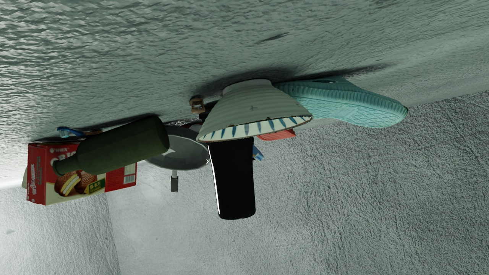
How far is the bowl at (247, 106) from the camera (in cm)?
52.6
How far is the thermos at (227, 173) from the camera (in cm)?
66.8
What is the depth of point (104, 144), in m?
0.600
